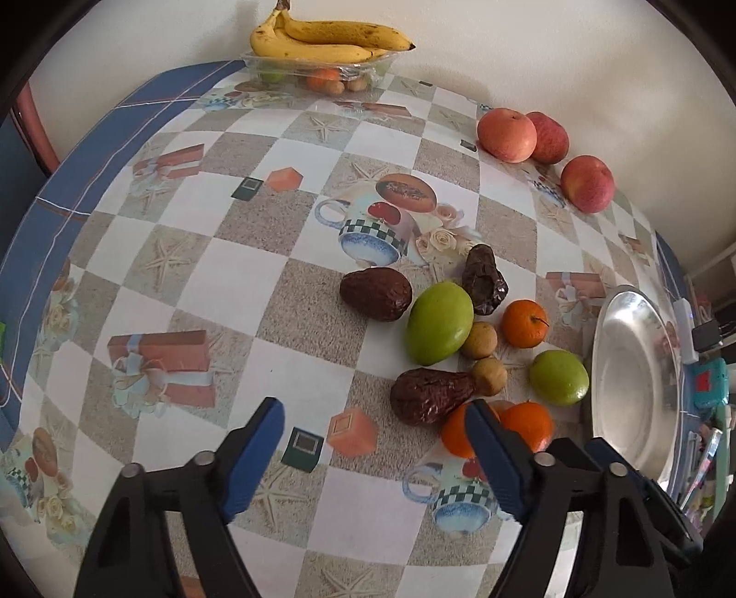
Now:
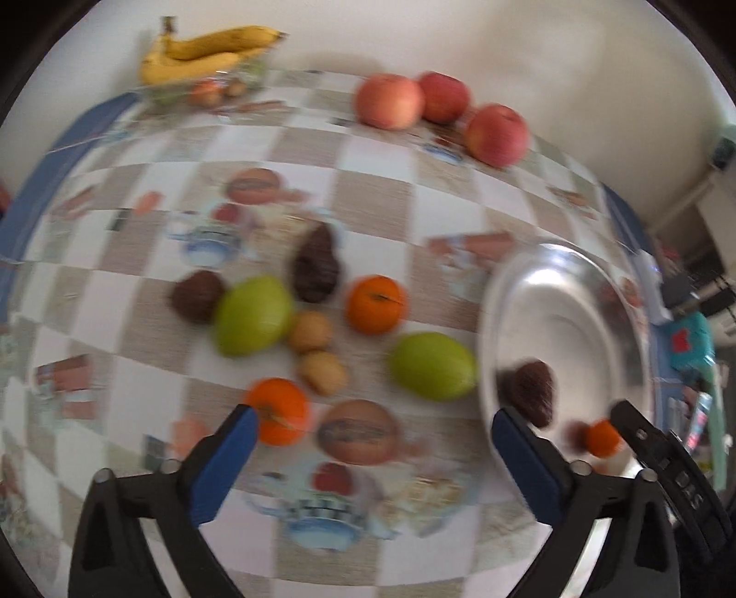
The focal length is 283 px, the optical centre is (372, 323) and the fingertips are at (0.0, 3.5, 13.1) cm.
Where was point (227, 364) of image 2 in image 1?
[401, 361]
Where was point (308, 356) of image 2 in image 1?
[485, 362]
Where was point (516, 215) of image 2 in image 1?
[601, 259]
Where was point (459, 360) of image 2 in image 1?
[581, 376]
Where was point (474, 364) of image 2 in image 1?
[587, 381]
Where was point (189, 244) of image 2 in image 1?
[348, 234]
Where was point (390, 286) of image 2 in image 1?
[540, 311]
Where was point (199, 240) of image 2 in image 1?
[361, 234]
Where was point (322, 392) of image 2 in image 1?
[490, 394]
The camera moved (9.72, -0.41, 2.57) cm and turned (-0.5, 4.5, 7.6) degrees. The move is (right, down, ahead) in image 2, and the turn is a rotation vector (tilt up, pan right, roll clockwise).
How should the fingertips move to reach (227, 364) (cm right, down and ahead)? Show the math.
In image 1: (401, 361)
Lens distortion: too large to triangulate
Estimated depth ≈ 15.9 cm
Right of the camera ≈ -9.1 cm
Down from the camera ≈ 2.6 cm
From the fingertips = (right, down, depth) - fingertips = (-9.1, 2.6, 15.9) - (0.0, 3.5, 13.1) = (-9.1, -0.9, 2.8) cm
Between the fingers? no
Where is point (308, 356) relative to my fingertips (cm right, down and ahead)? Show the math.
In image 1: (485, 362)
Lens distortion: small
Without the rotation = (485, 362) rotated by (0.5, -4.5, -7.6) degrees = (464, 345)
Disparity in x = 464 - 308 = 156 px
Pixels from centre = 464 - 372 = 92 px
Depth = (focal length × move right - pixels from centre × move ahead) / disparity = (283 × 9.72 - 92 × 2.57) / 156 = (2750.76 - 236.44) / 156 = 2514.32 / 156 = 16.1 cm
Right of the camera = (x - centre x) × depth / focal length = (308 - 372) × 16.1 / 283 = -3.6 cm
Down from the camera = (y - centre y) × depth / focal length = (356 - 323) × 16.1 / 283 = 1.9 cm
From the fingertips = (right, down, depth) - fingertips = (-3.6, 1.9, 16.1) - (0.0, 3.5, 13.1) = (-3.6, -1.6, 3.0) cm
Between the fingers? no
